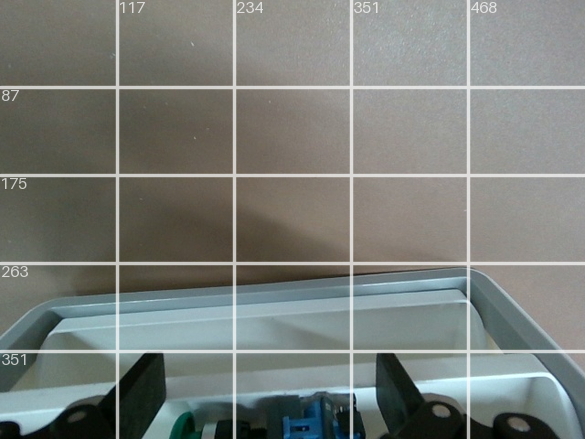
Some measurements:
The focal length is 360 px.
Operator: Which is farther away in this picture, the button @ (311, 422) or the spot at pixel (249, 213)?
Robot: the spot at pixel (249, 213)
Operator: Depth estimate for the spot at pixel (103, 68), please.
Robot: 174 mm
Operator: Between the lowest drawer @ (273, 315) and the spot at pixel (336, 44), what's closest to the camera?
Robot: the spot at pixel (336, 44)
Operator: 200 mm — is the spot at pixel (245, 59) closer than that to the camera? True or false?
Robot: true
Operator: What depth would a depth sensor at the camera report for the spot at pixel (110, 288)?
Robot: 232 mm
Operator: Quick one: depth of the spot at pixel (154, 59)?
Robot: 173 mm
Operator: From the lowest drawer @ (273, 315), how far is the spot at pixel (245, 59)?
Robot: 138 mm
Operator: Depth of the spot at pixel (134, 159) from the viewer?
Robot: 194 mm
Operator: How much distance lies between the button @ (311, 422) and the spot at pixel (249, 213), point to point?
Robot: 115 mm
